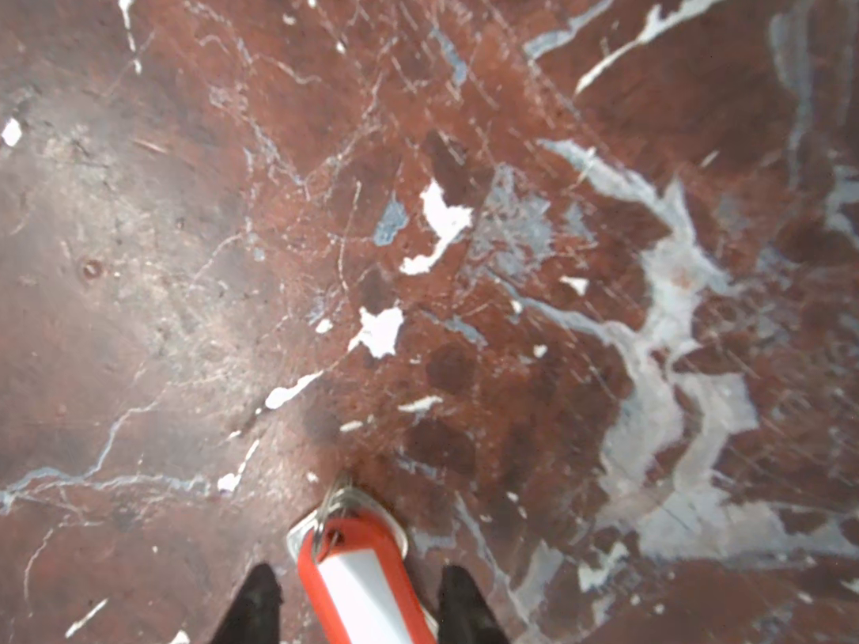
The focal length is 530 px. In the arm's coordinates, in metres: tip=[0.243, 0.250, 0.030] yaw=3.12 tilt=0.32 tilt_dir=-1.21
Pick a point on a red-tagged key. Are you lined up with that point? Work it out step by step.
Red-tagged key: at (372, 615)
Where the gripper would land: (355, 532)
Gap right in the picture ~ 0.004 m
Gap up in the picture ~ -0.017 m
Picture right, in the arm's axes = (cos(yaw), sin(yaw)) = (cos(3.12), sin(3.12)) = (-1.000, 0.022)
Picture up, in the arm's axes = (-sin(yaw), cos(yaw)) = (-0.022, -1.000)
Move = gap right * picture right + gap up * picture up = 0.004 * (-1.000, 0.022) + (-0.017) * (-0.022, -1.000) = (-0.004, 0.017) m
Target = tip + move = (0.243, 0.250) + (-0.004, 0.017) = (0.239, 0.267) m
Length of the move = sqrt((-0.004)**2 + 0.017**2) = 0.017 m
Lined up (within 0.02 m)? 0.017 < 0.02, so yes
